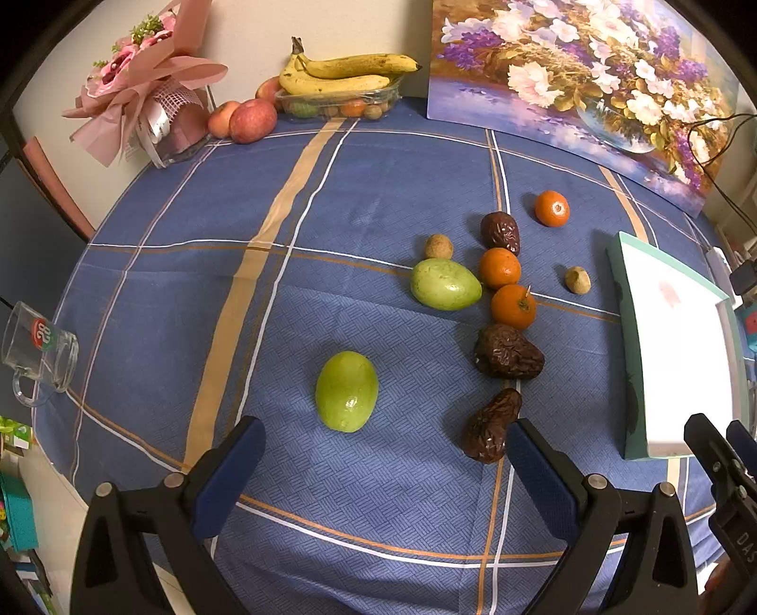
<question>Width across the green fruit at <348, 383>, please.</question>
<answer>37 mm</answer>
<question>Looking at this photo, what's the depth of the green fruit at <348, 383>?</question>
<answer>167 mm</answer>
